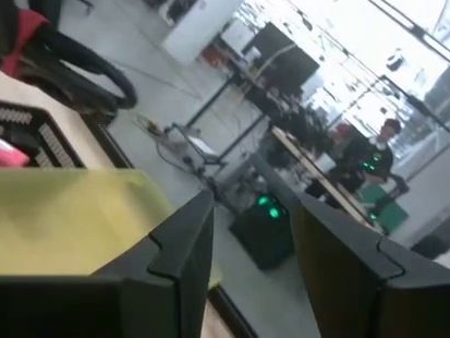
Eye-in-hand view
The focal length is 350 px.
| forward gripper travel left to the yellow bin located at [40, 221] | 24 cm |
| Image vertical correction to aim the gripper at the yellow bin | down |
